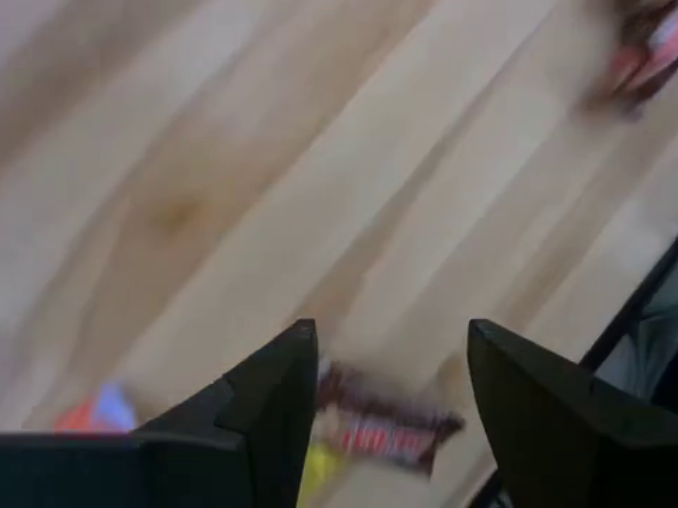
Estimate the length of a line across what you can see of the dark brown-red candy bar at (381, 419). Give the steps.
True span ≈ 3.5 cm
Endpoints: (366, 455), (395, 389)
Span in pixels = √((395 − 366)² + (455 − 389)²) = 72 px
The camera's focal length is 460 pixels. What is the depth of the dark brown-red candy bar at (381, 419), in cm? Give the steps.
Depth = focal length × true span / span in pixels = 460 × 3.5 / 72 = 22.4 cm
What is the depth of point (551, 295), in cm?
27.7
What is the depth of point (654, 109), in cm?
26.8
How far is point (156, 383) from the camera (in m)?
0.19
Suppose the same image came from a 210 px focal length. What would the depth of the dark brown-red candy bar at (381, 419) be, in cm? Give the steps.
Depth = focal length × true span / span in pixels = 210 × 3.5 / 72 = 10.2 cm
